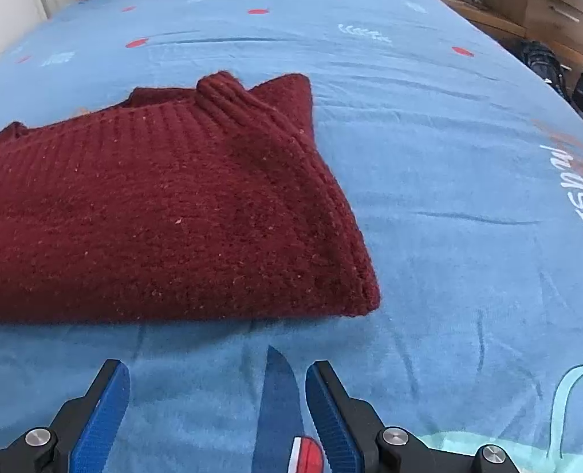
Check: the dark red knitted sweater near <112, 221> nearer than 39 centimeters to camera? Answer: Yep
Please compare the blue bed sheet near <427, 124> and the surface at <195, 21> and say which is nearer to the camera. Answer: Going with the blue bed sheet near <427, 124>.
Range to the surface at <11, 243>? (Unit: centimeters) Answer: Its depth is about 16.8 centimeters.
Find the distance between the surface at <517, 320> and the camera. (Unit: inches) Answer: The depth is 7.0 inches.
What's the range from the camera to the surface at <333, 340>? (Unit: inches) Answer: 6.7 inches from the camera.
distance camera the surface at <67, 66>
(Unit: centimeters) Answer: Somewhere near 46.2 centimeters.
